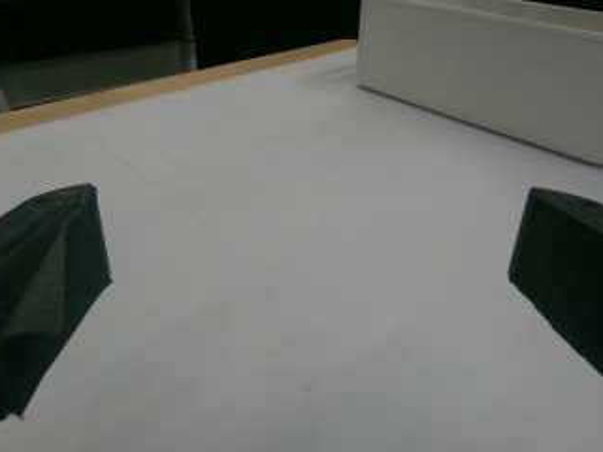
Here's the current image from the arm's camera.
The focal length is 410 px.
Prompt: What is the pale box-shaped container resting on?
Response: A white tabletop surface

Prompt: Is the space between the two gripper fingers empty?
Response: Yes, it's empty.

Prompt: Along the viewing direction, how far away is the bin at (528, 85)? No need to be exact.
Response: 0.34 m

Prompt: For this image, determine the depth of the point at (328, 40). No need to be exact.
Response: 1.51 m

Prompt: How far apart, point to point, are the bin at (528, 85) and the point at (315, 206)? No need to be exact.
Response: 0.21 m

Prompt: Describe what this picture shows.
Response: Two dark gripper fingers frame a mostly empty white surface with a wooden edge, and part of a whitish container sits at the upper right.

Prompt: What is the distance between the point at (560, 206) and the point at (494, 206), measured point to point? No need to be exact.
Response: 0.22 m

